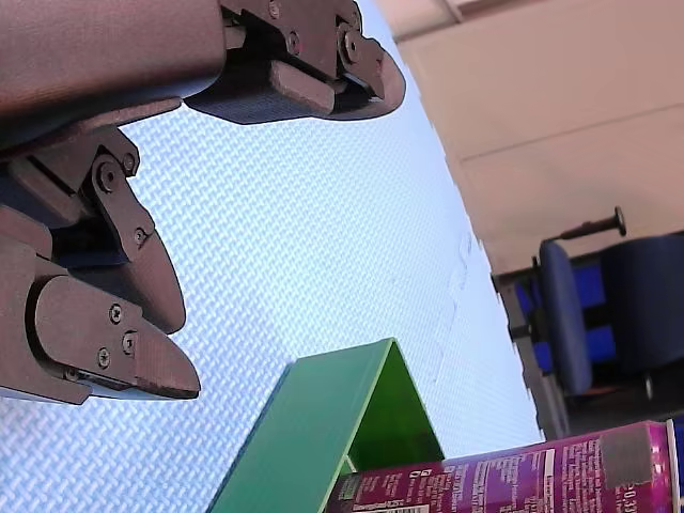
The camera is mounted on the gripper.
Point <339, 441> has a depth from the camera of 22.3cm.
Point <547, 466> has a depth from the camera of 23.3cm.
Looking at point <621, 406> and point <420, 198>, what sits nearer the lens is point <420, 198>.
